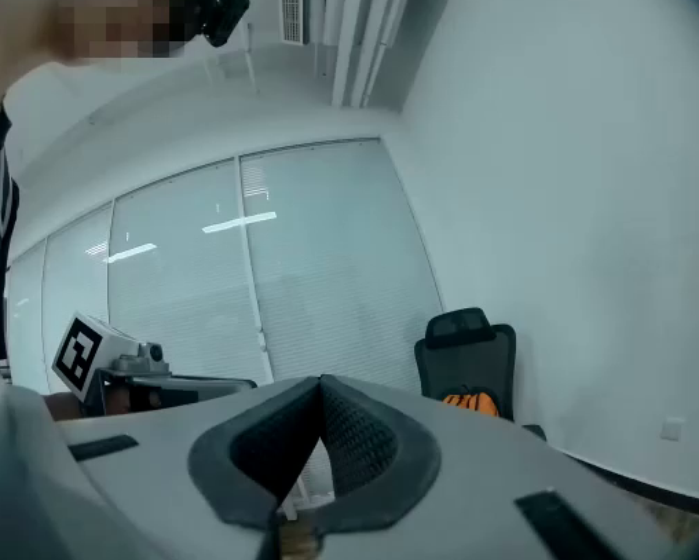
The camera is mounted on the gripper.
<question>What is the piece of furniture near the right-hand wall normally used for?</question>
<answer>Sitting on</answer>
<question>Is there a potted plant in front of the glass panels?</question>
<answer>No, there is no potted plant there.</answer>
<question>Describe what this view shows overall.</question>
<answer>The camera looks out over a grey gripper with dark textured jaws in a plain, pale-walled room. Tall glass panels with blinds line the far side, and a dark office chair with something orange on it stands near the right wall. At the left is a white block with a black-and-white square marker, and part of a person shows at the upper left.</answer>
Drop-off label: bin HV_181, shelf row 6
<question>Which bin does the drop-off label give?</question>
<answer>Bin HV_181</answer>
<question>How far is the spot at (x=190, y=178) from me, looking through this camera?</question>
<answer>around 113.8 centimetres</answer>
